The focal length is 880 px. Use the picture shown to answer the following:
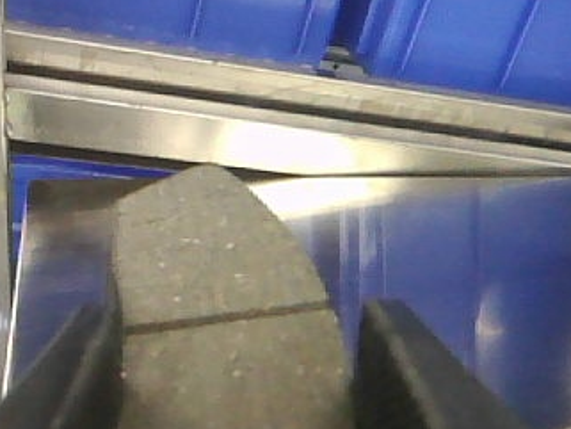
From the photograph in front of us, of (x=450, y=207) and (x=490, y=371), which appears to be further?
(x=450, y=207)

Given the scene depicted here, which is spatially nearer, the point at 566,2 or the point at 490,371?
the point at 490,371

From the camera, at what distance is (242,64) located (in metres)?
0.672

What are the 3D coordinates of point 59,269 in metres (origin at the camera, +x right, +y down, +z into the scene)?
(-0.139, 0.034, 0.539)

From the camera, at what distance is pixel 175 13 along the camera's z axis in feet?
2.405

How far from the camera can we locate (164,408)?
0.341 feet

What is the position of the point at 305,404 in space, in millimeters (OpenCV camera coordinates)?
(2, 22, 106)

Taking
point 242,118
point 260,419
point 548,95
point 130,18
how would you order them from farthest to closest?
point 548,95 → point 130,18 → point 242,118 → point 260,419

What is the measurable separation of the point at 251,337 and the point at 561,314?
488 mm

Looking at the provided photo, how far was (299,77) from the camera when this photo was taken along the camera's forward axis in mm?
689

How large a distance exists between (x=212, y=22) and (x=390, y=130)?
18.1 cm

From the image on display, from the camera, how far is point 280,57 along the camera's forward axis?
30.74 inches

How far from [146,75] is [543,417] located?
1.218ft

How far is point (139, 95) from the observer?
63.9 centimetres

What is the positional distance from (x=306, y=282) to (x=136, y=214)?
32 mm

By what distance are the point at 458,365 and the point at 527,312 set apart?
1.561 feet

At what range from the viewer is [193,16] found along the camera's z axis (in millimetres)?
739

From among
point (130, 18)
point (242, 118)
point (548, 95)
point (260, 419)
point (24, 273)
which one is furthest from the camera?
point (548, 95)

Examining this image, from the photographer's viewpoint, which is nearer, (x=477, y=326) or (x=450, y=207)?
(x=477, y=326)

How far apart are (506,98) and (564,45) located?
78 mm

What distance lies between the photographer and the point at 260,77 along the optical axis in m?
0.680

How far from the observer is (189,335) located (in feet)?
0.358

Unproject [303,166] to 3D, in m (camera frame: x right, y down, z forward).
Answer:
(0.014, -0.038, 0.686)
